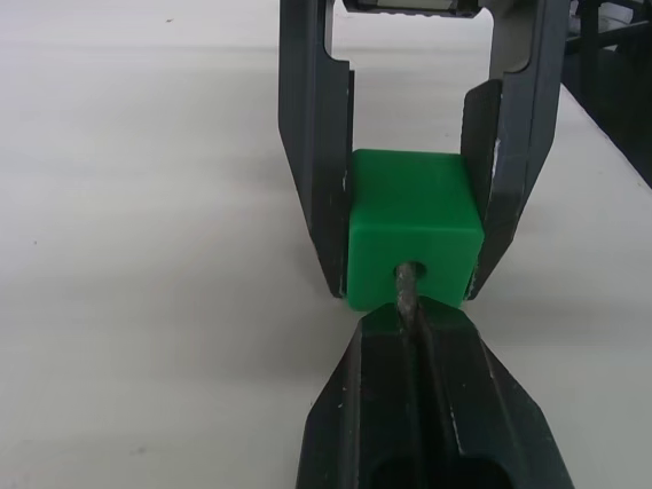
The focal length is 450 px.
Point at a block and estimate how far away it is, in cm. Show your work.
Location: (414, 208)
Edge pixels: (350, 229), (483, 235)
Size in pixels = √((483 − 350)² + (235 − 229)²) = 133 px
Physical size ≈ 2.8 cm
Distance from the camera = focal length × physical size ÷ size in pixels = 450 × 2.8 ÷ 133 = 9.5 cm
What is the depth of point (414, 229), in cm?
9.3
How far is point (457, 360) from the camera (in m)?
0.068
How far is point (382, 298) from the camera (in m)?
0.105
